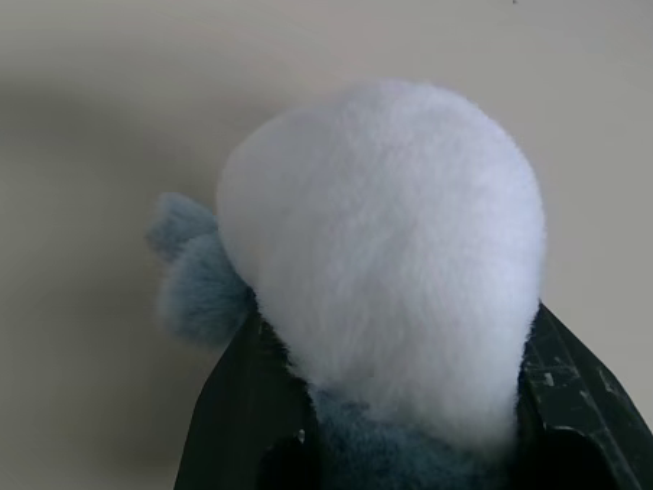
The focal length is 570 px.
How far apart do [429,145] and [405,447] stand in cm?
3.4

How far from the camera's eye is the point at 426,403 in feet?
0.20

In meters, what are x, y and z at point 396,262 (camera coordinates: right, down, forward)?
(0.008, 0.002, 0.062)

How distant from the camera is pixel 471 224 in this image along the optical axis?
0.06 meters

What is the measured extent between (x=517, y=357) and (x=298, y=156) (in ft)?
0.12

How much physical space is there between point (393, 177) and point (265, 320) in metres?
0.03

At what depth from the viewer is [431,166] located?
0.215ft

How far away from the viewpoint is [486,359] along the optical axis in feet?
0.20

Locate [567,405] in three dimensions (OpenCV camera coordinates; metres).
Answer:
(0.026, 0.017, 0.062)

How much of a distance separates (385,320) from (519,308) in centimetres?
1.6

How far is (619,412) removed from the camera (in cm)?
6.2

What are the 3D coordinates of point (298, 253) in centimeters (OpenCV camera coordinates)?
(-0.3, 0.1, 6.7)

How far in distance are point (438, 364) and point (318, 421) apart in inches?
0.61

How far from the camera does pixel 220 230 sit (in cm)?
8.7

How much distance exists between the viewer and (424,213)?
63 millimetres

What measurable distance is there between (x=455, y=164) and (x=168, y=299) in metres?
0.05

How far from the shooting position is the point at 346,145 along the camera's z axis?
69 mm

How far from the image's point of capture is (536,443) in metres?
0.06
